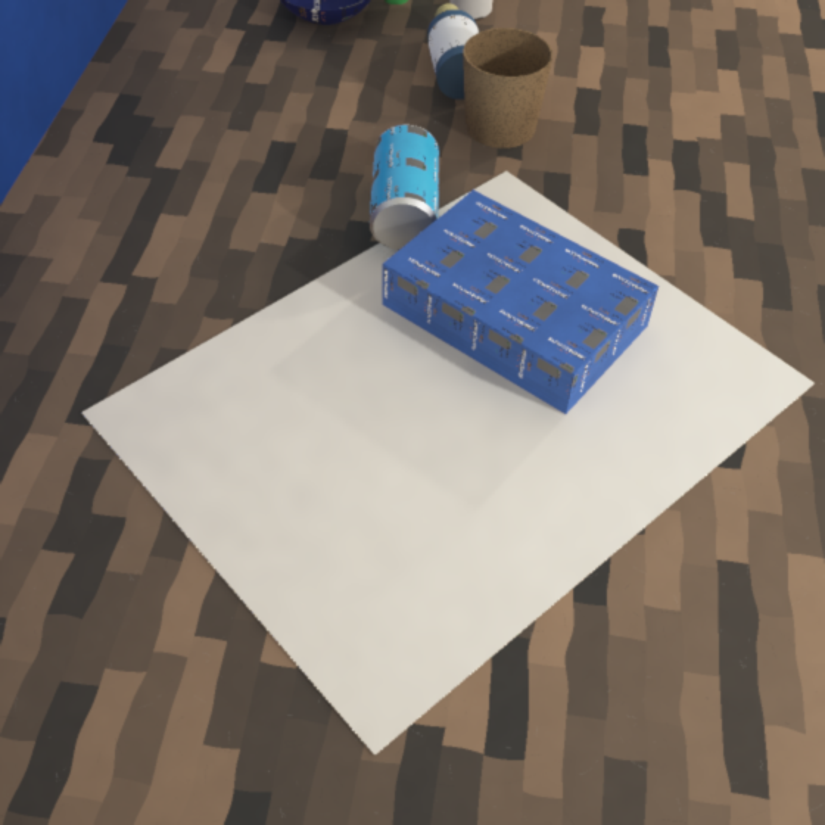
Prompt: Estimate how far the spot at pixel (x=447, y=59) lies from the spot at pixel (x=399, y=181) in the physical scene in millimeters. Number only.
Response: 239

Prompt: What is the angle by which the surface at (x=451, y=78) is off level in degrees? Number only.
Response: 90

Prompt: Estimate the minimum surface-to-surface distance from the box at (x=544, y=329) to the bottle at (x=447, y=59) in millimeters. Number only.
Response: 227

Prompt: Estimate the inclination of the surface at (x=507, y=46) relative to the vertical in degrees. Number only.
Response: 4

